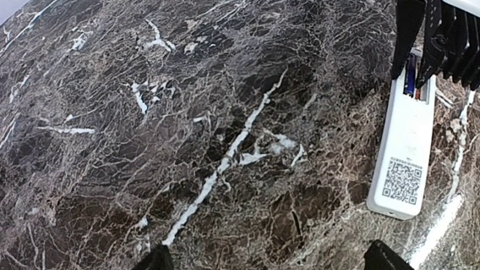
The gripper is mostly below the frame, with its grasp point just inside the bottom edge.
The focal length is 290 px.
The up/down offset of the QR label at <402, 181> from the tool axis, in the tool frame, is 2.9 cm down.
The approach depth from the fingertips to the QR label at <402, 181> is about 7.7 cm.
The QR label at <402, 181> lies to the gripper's right.
